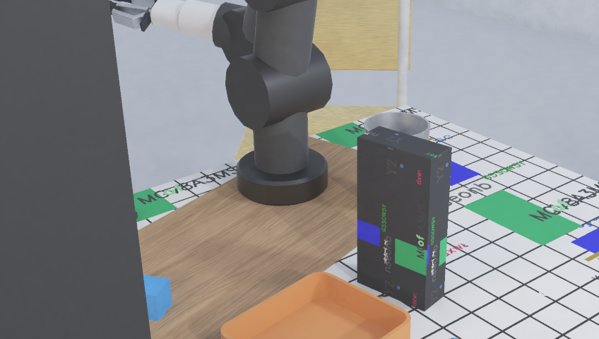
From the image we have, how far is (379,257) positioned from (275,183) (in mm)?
231

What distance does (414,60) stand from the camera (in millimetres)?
4169

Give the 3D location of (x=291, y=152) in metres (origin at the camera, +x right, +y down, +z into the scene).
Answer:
(-0.010, -0.022, 1.112)

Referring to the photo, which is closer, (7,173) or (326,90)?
(7,173)

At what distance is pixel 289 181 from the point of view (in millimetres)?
1103

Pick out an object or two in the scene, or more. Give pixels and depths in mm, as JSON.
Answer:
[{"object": "box", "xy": [402, 215], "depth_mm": 873}]

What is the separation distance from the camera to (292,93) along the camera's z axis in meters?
1.064

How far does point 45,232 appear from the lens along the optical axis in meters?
0.578

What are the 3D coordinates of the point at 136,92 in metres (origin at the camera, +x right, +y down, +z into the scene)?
(-0.727, -0.342, 3.867)

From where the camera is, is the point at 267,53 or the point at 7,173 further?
the point at 267,53

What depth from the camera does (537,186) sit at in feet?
3.771

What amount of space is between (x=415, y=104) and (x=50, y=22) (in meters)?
3.185

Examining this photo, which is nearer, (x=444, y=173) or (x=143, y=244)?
(x=444, y=173)

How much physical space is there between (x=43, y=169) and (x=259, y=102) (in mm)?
520

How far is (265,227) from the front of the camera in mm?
1068

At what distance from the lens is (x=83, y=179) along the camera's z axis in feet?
1.900

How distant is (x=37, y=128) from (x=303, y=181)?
0.585 m

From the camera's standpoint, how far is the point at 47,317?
1.975ft
